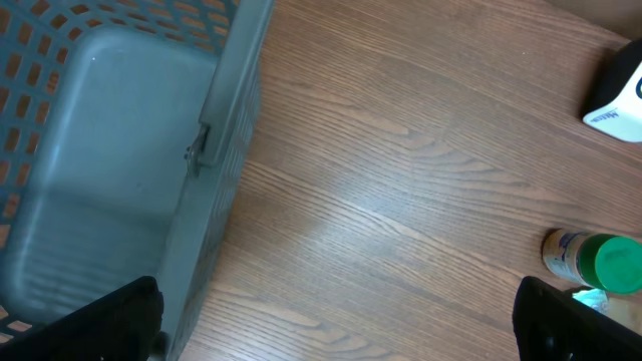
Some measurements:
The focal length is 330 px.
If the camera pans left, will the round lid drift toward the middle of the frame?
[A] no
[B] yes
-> A
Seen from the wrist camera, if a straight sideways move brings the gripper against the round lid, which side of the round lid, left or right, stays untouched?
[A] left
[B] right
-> B
